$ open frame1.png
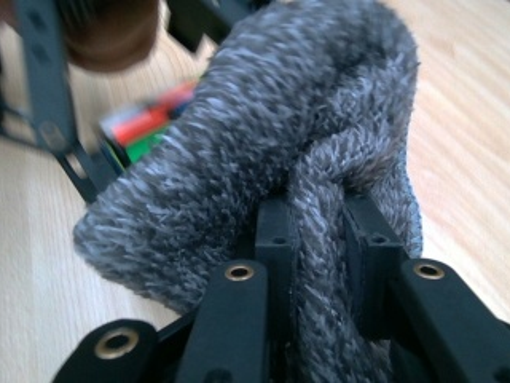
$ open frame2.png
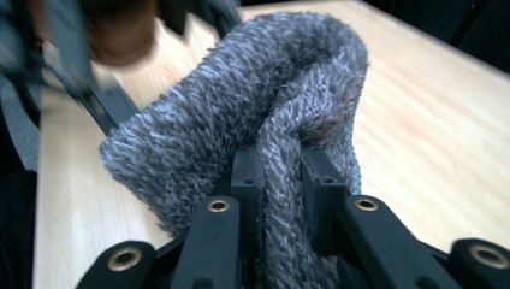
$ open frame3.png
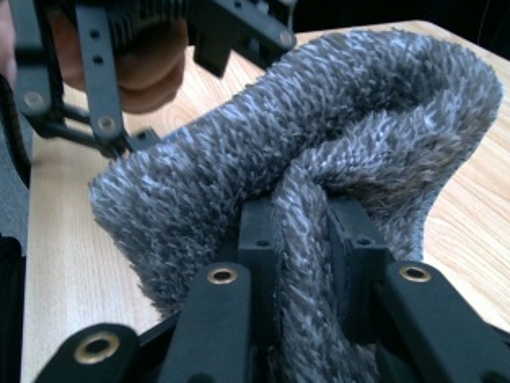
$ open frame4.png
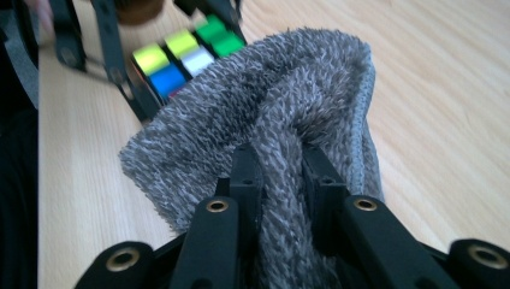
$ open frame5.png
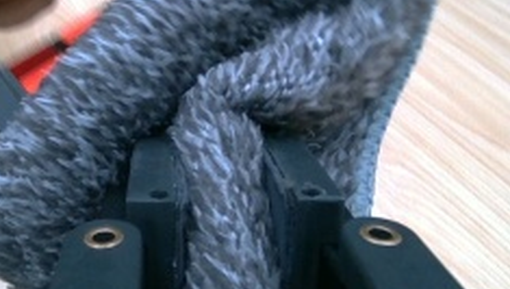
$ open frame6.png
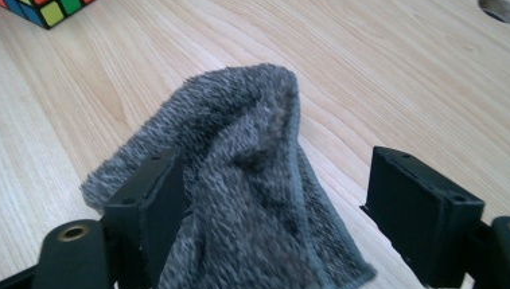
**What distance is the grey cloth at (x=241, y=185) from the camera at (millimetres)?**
156 mm

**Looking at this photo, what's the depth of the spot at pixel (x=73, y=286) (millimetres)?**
48 mm

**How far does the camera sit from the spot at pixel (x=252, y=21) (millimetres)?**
262 mm

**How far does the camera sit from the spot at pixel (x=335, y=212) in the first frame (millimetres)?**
87 mm

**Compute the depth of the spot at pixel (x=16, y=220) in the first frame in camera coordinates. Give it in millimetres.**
207 mm

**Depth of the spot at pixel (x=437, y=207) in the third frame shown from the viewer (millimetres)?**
273 mm

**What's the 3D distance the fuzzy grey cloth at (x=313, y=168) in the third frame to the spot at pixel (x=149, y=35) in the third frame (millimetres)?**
118 mm

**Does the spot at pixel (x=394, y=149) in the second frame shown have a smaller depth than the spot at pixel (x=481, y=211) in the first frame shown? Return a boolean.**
false

